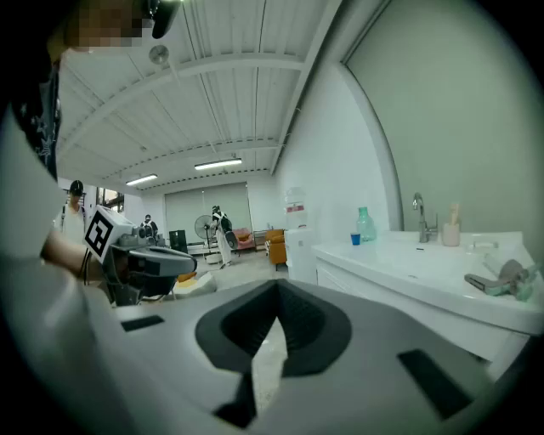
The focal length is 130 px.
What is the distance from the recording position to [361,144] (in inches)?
33.08

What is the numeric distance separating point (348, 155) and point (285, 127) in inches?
69.21

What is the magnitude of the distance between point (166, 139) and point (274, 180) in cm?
350.5

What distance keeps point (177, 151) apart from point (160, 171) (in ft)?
4.329

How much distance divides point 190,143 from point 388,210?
12.036 ft

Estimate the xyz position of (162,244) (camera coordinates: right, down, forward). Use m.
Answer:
(-4.272, 1.080, 3.964)

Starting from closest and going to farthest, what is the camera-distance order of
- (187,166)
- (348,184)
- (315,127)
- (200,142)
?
(348,184), (315,127), (200,142), (187,166)

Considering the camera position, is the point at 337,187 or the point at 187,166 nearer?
the point at 337,187

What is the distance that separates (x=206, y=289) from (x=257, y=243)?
109.88 inches

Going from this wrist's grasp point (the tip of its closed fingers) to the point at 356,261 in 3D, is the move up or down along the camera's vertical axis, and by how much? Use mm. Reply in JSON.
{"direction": "down", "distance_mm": 141}

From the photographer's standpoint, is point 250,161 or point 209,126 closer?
point 209,126

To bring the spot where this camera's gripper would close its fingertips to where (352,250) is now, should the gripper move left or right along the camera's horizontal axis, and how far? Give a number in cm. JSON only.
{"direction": "right", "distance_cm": 45.5}

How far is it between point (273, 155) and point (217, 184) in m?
2.292

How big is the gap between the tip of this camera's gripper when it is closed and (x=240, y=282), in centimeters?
234.3

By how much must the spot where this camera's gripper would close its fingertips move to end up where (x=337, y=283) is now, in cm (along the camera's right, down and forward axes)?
(36.0, 32.5, 52.6)

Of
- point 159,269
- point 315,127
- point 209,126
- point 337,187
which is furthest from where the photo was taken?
point 209,126

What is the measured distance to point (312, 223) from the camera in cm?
204.9

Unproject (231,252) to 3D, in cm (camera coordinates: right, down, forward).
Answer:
(-153.9, 132.6, 442.3)

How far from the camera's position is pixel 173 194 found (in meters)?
4.215

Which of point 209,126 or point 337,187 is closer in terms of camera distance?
point 337,187

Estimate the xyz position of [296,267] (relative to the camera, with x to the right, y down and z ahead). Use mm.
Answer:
(249, 579, 1386)

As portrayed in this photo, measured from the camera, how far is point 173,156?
262.0 centimetres

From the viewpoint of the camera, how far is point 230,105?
175.2 centimetres

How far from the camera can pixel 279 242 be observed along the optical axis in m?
2.460

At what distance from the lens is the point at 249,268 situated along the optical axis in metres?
2.746

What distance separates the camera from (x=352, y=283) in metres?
0.504

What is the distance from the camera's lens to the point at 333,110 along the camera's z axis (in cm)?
104.9
